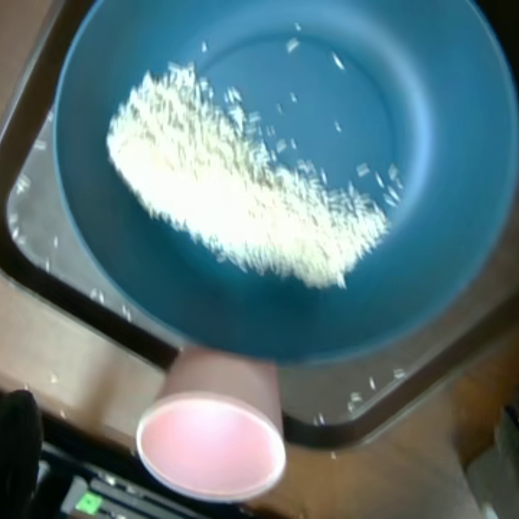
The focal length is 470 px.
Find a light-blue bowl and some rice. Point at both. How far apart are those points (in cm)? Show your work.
Light-blue bowl: at (418, 100), depth ≈ 22.3 cm
Rice: at (287, 228), depth ≈ 26.3 cm
Gap in the image plane ≈ 8.5 cm
Depth gap = 26.3 − 22.3 = 4.0 cm
Straight-line distance = √(gap in the image plane² + depth gap²) = √(8.5² + 4.0²) = 9.4 cm
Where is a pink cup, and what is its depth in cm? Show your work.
Pixel: (211, 426)
Edges: (146, 411), (282, 442)
Span in the image = √((282 − 146)² + (442 − 411)²) = 139 px
True span ≈ 6.9 cm
Distance = focal length × true span ÷ span in the image = 470 × 6.9 ÷ 139 = 23.3 cm
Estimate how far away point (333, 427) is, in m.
0.340
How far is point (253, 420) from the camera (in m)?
0.228
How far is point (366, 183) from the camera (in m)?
0.250
